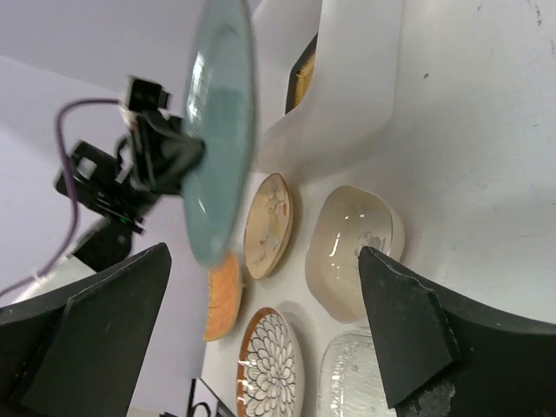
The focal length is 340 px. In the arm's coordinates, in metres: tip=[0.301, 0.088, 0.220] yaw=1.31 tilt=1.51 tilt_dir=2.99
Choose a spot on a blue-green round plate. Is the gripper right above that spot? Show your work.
Blue-green round plate: pixel (211, 119)
Where the gripper would land: (539, 311)
Error right in the image ≈ -0.090 m
Error up in the image ≈ 0.163 m
Image right, in the arm's axes = (cos(yaw), sin(yaw)) = (cos(1.31), sin(1.31)) = (0.258, 0.966)
Image up, in the arm's axes = (-sin(yaw), cos(yaw)) = (-0.966, 0.258)
Move = error right × image right + error up × image up = -0.090 × (0.258, 0.966) + 0.163 × (-0.966, 0.258) = (-0.181, -0.045) m
Goal = tip + move = (0.301, 0.088) + (-0.181, -0.045) = (0.120, 0.043) m
Length of the move = √((-0.181)² + (-0.045)²) = 0.187 m
Lined up (within 0.02 m)? 0.187 ≥ 0.02, so no
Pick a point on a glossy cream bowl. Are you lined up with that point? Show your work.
Glossy cream bowl: pixel (356, 219)
Where the gripper would land: (539, 311)
Error right in the image ≈ -0.159 m
Error up in the image ≈ 0.155 m
Image right, in the arm's axes = (cos(yaw), sin(yaw)) = (cos(1.31), sin(1.31)) = (0.258, 0.966)
Image up, in the arm's axes = (-sin(yaw), cos(yaw)) = (-0.966, 0.258)
Move = error right × image right + error up × image up = -0.159 × (0.258, 0.966) + 0.155 × (-0.966, 0.258) = (-0.191, -0.114) m
Goal = tip + move = (0.301, 0.088) + (-0.191, -0.114) = (0.110, -0.026) m
Length of the move = √((-0.191)² + (-0.114)²) = 0.222 m
Lined up (within 0.02 m)? 0.222 ≥ 0.02, so no
